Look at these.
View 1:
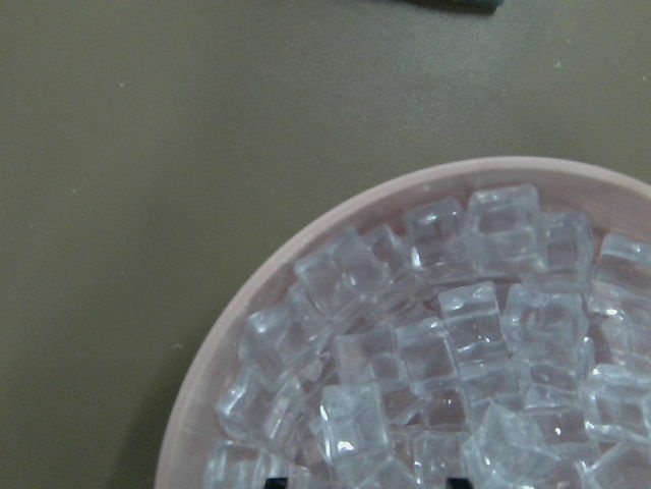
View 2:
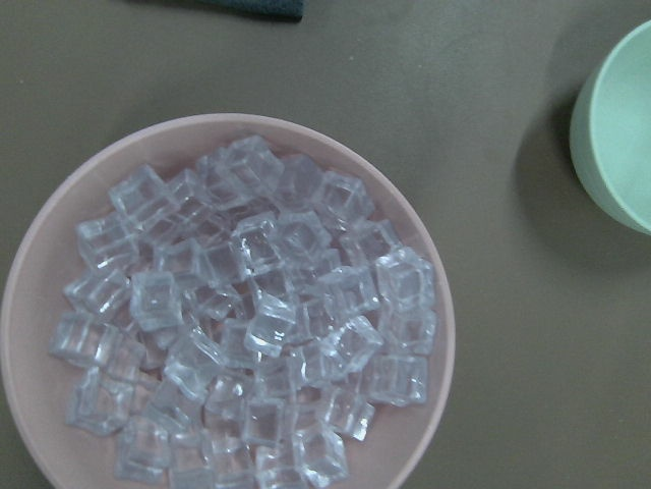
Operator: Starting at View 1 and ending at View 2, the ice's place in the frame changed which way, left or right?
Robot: Left.
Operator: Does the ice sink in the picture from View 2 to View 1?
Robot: No.
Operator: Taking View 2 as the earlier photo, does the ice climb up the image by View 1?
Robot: Yes.
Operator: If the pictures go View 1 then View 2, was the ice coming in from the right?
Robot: Yes.
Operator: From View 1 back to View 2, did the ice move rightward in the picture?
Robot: No.
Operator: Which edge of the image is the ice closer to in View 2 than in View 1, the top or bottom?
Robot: Bottom.
